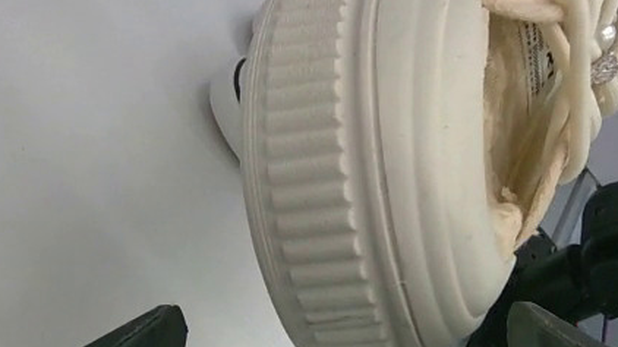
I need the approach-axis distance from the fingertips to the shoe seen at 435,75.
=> 0.8 in.
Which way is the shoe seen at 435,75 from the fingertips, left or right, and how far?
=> Right: 0.7 in.
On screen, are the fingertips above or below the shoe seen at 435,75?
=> Below.
